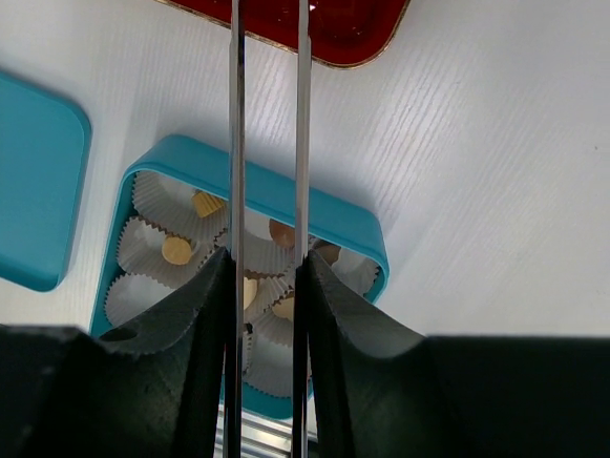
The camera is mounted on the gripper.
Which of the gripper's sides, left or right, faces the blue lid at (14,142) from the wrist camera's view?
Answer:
Left.
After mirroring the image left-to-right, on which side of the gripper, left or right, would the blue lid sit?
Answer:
Right.
